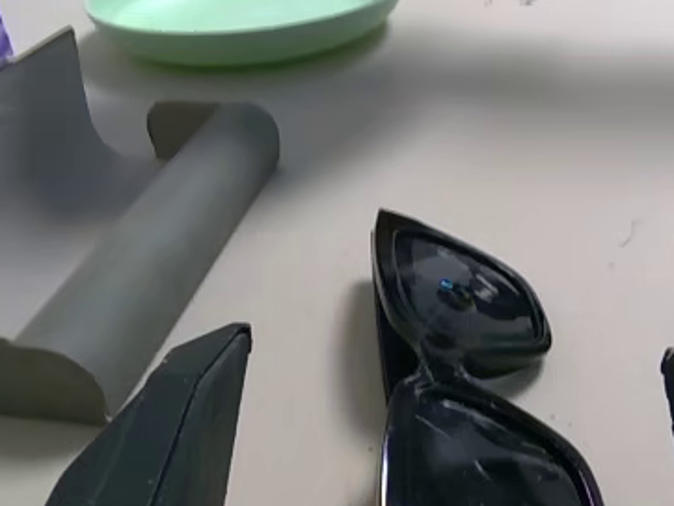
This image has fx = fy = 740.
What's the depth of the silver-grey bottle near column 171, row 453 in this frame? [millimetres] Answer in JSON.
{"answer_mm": null}
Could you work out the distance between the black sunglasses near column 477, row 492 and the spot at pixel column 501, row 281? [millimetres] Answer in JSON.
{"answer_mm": 83}
